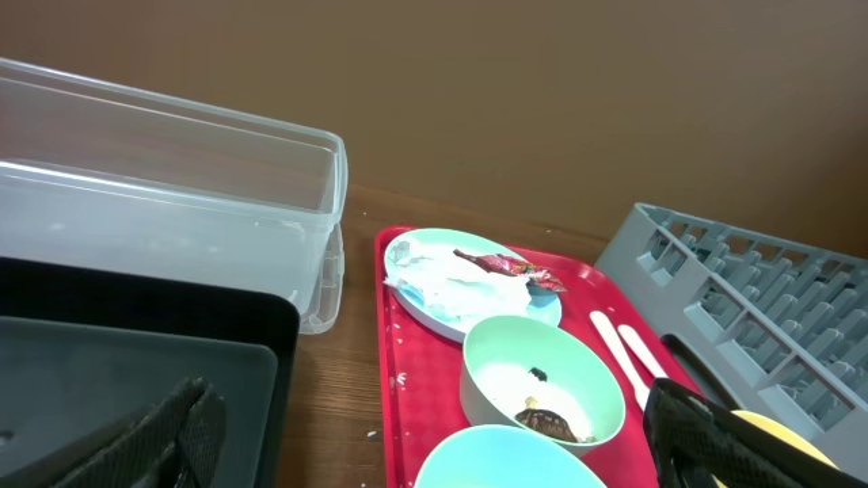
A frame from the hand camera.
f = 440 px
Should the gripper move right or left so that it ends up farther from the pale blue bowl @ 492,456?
left
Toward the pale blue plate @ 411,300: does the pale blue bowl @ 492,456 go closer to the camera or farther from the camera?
farther
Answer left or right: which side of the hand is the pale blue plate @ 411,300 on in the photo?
left
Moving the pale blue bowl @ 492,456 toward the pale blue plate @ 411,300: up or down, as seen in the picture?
up
